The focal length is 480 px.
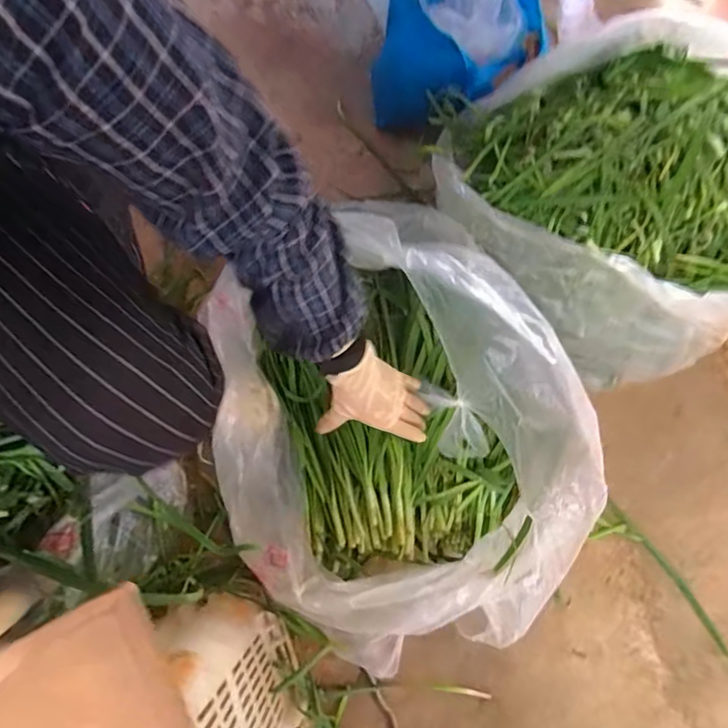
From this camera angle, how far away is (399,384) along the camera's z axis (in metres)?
0.607

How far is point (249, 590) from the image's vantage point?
652mm

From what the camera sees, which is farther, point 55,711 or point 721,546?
point 721,546

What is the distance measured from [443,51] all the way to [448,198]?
9.00 inches

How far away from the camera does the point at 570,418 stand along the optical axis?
0.494 metres

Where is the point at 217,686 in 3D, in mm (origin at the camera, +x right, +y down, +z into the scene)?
(-135, 297, 438)

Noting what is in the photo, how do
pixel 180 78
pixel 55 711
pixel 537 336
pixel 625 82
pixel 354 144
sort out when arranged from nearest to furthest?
pixel 180 78, pixel 55 711, pixel 537 336, pixel 625 82, pixel 354 144

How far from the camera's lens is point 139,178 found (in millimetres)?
264

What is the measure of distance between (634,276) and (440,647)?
0.560 meters

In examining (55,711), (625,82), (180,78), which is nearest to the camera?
(180,78)

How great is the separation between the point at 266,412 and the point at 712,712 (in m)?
0.731

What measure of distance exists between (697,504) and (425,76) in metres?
0.773

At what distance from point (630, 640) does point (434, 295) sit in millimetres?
568

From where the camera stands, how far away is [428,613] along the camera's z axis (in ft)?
1.781

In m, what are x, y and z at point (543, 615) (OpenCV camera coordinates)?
(0.258, 0.360, 0.680)

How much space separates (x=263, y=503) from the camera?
60.0 centimetres

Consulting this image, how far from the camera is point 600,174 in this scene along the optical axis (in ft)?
2.018

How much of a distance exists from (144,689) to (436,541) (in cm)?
44.6

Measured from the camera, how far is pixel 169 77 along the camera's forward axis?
22.8cm

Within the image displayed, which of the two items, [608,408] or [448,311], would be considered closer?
[448,311]

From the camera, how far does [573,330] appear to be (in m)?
0.661

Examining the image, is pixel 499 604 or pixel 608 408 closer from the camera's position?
pixel 499 604

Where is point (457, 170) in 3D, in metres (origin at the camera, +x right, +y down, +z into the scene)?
(0.132, -0.271, 0.667)
